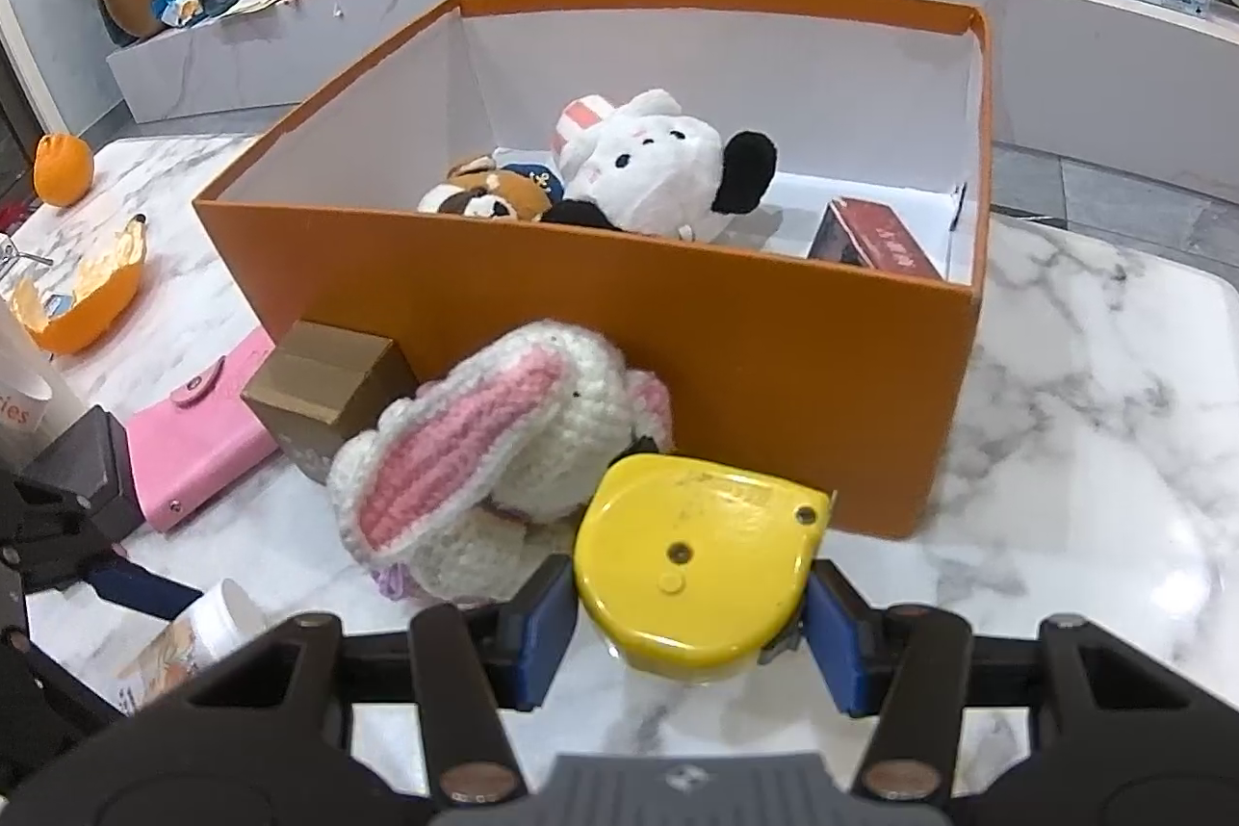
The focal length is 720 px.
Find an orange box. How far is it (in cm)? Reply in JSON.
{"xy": [817, 374], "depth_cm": 19.3}
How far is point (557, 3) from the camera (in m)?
0.345
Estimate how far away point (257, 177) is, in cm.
26.7
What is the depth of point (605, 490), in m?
0.148
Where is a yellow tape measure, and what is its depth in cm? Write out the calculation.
Position in the image: (694, 555)
Edge pixels: (578, 532), (799, 601)
Size in the image = sqrt((799 - 578)^2 + (601 - 532)^2) = 232 px
Physical size: about 4.5 cm
Distance = focal length * physical size / size in the image = 720 * 4.5 / 232 = 14.0 cm
